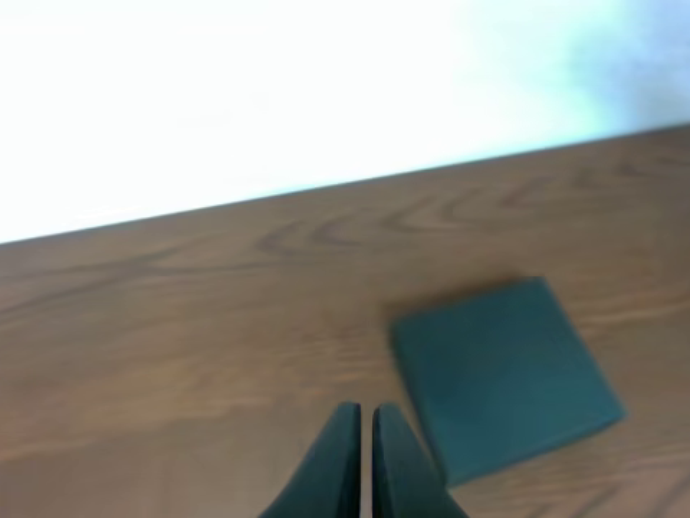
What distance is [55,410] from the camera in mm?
611

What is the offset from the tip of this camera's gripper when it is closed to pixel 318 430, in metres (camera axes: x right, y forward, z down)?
(-0.035, 0.475, 0.175)

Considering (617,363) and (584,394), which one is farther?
(617,363)

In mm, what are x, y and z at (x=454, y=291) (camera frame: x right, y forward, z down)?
(159, 669, 46)

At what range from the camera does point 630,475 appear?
512 millimetres

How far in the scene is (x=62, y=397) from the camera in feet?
2.035

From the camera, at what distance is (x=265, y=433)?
57.3 cm

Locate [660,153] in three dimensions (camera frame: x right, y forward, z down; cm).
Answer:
(56.0, 79.8, -18.8)

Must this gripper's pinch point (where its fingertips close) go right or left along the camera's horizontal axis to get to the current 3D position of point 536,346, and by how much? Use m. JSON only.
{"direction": "right", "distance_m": 0.217}

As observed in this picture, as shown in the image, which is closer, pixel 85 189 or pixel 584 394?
pixel 584 394

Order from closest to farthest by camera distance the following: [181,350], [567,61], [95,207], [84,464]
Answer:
1. [84,464]
2. [181,350]
3. [567,61]
4. [95,207]

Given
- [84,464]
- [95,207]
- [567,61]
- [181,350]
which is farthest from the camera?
[95,207]

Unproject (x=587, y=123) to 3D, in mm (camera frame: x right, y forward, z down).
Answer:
(431, 808, -242)

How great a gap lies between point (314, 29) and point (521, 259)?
0.437 metres

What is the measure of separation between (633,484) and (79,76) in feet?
2.737

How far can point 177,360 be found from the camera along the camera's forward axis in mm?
639

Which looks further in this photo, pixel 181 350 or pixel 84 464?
pixel 181 350

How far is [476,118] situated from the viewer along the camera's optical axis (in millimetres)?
764

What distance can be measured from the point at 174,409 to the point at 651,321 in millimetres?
644

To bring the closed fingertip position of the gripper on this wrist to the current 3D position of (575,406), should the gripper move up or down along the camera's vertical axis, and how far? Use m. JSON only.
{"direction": "down", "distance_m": 0.123}

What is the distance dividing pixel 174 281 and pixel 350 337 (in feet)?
0.934

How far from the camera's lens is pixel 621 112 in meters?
0.804

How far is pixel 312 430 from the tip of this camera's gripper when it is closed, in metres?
0.508

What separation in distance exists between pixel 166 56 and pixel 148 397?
44.1 cm

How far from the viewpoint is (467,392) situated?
1.643 feet

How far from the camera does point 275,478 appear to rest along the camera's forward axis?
54.2 cm

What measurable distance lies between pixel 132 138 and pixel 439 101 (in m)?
0.464
